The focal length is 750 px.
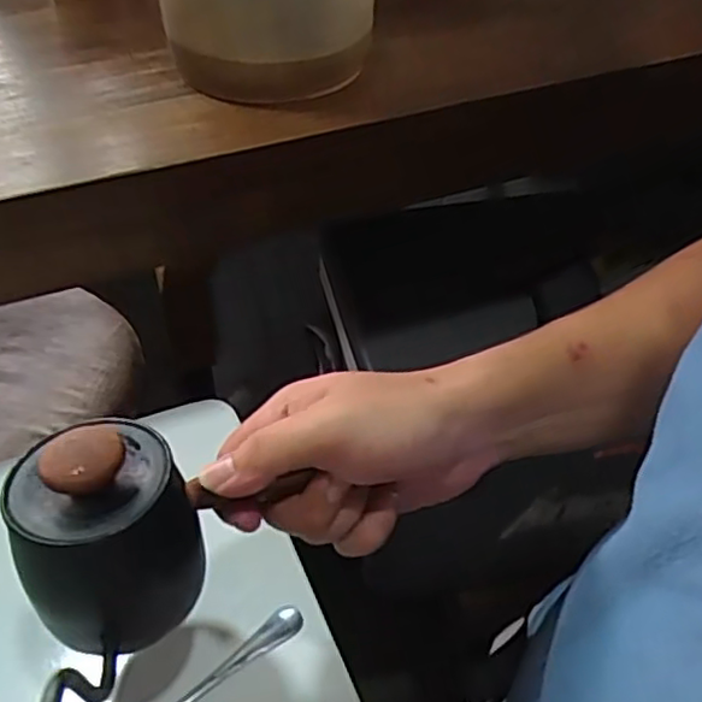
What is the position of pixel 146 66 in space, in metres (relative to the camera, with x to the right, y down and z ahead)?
(-0.146, -0.203, 0.526)

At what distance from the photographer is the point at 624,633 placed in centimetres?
27.4

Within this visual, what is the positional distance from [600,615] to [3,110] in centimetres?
45.2

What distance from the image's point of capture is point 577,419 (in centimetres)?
35.4

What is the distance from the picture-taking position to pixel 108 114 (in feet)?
1.57

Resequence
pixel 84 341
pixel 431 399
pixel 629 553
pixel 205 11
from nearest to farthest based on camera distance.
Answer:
1. pixel 629 553
2. pixel 431 399
3. pixel 205 11
4. pixel 84 341

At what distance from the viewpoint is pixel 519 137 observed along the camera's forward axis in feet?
1.86

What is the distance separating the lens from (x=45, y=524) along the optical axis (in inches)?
11.72

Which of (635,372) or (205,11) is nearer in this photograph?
(635,372)

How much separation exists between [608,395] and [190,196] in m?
0.28

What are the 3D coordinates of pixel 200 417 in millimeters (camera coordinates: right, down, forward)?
(-106, 46, 524)

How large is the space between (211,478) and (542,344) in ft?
0.53

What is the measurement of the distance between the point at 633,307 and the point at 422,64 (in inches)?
10.34

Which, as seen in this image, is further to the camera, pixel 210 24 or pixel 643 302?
pixel 210 24

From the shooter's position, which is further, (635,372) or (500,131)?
(500,131)

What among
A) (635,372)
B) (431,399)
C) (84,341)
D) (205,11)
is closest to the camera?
(431,399)

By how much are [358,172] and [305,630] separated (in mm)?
301

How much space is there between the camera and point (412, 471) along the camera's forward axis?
0.32 metres

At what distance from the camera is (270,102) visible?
487 mm

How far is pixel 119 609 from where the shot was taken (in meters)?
0.32

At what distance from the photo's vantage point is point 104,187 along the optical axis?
0.43 meters

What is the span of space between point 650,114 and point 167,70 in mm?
372

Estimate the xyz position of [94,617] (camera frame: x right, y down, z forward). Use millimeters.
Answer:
(-108, 112, 315)
